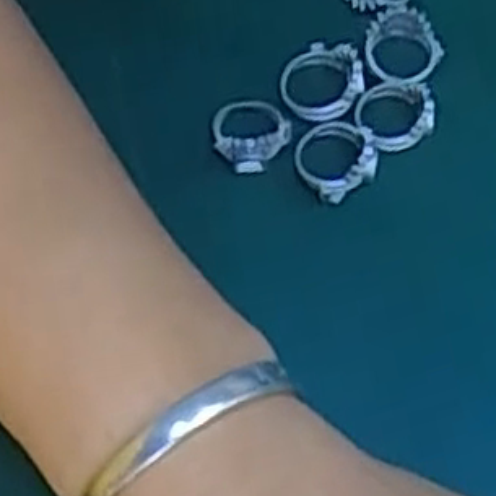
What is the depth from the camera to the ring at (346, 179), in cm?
30.2
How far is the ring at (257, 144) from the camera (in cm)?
30.6
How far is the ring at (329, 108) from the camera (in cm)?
31.0
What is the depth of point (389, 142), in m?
0.303
